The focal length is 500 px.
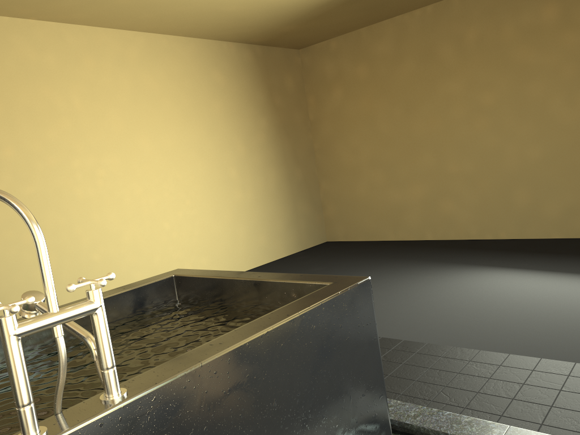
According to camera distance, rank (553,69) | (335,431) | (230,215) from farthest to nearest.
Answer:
1. (230,215)
2. (553,69)
3. (335,431)

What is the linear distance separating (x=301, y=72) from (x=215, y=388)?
6105mm

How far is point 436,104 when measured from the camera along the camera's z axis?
225 inches

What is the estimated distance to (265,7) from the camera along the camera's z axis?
4776mm

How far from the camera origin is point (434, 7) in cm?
554

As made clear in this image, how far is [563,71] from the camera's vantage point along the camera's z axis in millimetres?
4837

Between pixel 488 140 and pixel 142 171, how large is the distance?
11.9 ft

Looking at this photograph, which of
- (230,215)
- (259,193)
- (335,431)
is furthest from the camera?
(259,193)

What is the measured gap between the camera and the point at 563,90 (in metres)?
4.87

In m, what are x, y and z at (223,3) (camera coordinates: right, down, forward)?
(-0.60, -1.85, 4.50)

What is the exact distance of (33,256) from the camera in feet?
13.4

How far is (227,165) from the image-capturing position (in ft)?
18.8

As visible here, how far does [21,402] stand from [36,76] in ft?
13.0

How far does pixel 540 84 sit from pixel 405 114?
4.87ft

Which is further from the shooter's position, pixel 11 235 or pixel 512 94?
pixel 512 94

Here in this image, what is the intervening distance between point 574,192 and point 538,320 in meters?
2.45

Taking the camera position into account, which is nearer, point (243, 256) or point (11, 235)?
point (11, 235)

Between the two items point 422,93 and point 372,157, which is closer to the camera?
point 422,93

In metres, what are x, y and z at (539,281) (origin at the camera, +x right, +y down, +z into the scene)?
(1.89, 0.54, 3.81)

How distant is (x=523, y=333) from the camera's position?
9.49 feet

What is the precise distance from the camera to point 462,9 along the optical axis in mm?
5350

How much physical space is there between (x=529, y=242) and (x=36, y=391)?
4.88 meters

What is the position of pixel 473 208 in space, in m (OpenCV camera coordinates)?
(2.06, -0.02, 5.63)
